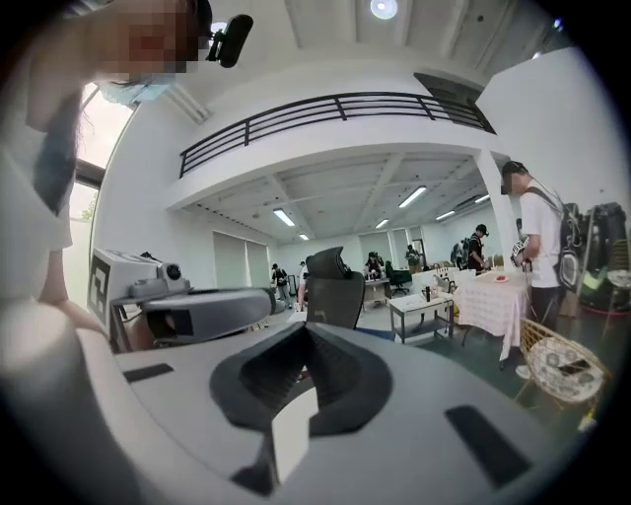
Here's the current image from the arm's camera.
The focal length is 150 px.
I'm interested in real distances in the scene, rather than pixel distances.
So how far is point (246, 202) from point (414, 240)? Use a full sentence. Taking depth into account, point (246, 202) and point (414, 240) are 5.55 meters apart.
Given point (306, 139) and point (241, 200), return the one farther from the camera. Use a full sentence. Measured from the camera, the farther of point (306, 139) and point (241, 200) is point (241, 200).
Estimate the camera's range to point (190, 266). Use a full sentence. Point (190, 266) appears at a camera distance of 2.35 meters.
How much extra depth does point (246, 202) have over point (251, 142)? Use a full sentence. The front-to-back separation from point (251, 142) back to point (246, 202) is 1.01 meters.
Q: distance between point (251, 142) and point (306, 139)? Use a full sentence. The 3D distance between point (251, 142) and point (306, 139) comes to 0.97 meters.
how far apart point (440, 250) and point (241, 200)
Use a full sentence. The estimated distance from point (241, 200) to point (440, 250) is 6.79 meters.
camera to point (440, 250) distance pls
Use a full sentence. The z-distance from the camera to point (440, 250) is 4.71 meters.
